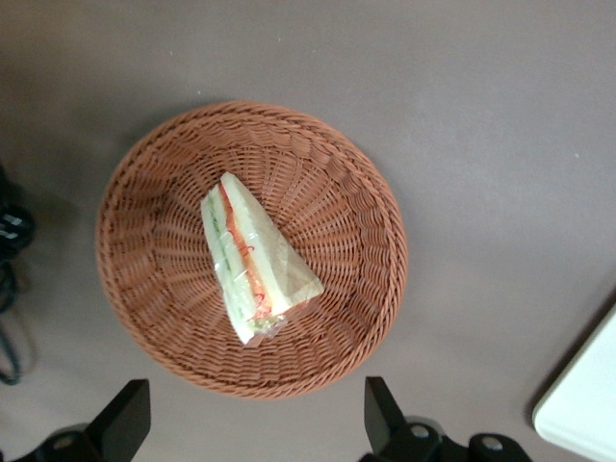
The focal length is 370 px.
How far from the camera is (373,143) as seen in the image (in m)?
0.364

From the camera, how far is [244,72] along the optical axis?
13.81 inches

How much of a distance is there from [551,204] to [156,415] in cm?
51.4

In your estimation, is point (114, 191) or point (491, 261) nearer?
point (114, 191)

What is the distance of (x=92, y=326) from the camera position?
0.434 m

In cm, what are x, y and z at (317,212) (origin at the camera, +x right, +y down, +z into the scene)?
(0.6, -2.3, 36.9)

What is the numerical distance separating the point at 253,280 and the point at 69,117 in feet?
0.857

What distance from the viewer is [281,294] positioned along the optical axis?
28.1 centimetres

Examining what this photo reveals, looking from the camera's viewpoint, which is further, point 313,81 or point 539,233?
point 539,233

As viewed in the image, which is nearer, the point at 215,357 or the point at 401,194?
the point at 401,194

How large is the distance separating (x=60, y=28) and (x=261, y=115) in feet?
0.720

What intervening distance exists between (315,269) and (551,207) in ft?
0.807

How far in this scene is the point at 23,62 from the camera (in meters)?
0.357

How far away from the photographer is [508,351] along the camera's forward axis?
42.0cm

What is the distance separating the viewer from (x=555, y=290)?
39.7 cm

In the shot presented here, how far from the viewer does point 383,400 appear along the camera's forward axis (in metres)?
0.125

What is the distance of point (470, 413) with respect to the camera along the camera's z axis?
1.458 ft

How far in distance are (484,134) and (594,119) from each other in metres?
0.101

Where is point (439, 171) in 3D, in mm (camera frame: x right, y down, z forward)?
(127, -63, 369)

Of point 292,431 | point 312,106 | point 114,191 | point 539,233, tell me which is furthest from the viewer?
point 292,431

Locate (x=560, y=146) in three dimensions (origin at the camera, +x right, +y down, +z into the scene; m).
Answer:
(0.241, -0.086, 0.357)

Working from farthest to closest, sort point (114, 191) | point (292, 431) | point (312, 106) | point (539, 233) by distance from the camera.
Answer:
point (292, 431), point (539, 233), point (312, 106), point (114, 191)

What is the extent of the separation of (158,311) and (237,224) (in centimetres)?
15.4
